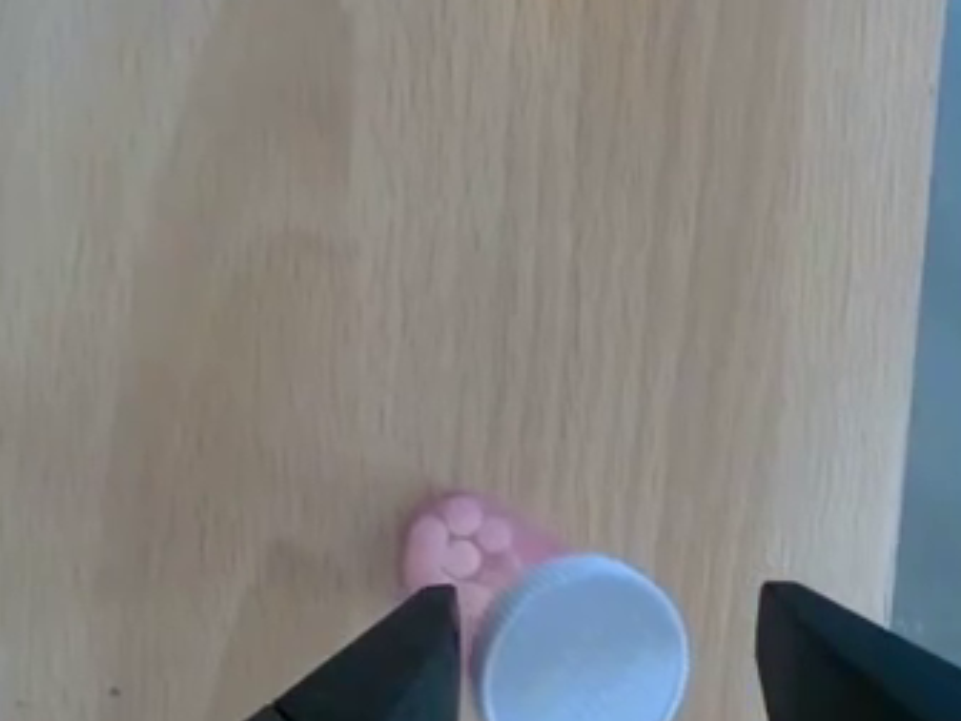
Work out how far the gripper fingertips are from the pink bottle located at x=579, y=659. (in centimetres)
0.7 centimetres.

